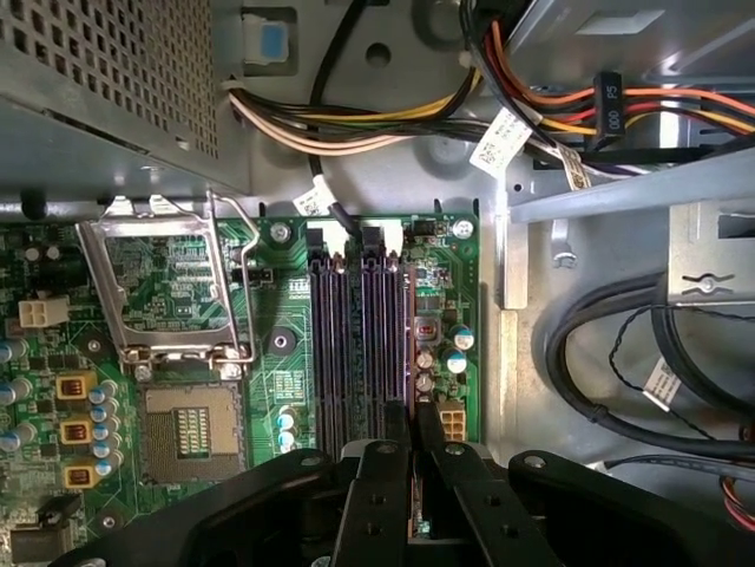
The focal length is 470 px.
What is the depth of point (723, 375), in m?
0.207
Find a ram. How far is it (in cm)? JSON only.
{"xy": [411, 341], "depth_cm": 18.0}
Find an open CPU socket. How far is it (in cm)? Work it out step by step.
Location: (190, 431)
Opposite edges: (141, 435), (240, 431)
Apparent size = sqrt((240 - 141)^2 + (435 - 431)^2) = 99 px
Physical size: about 4.0 cm
Distance from the camera = focal length * physical size / apparent size = 470 * 4.0 / 99 = 19.0 cm
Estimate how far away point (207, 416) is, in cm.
19.0
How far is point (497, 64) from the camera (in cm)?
14.1
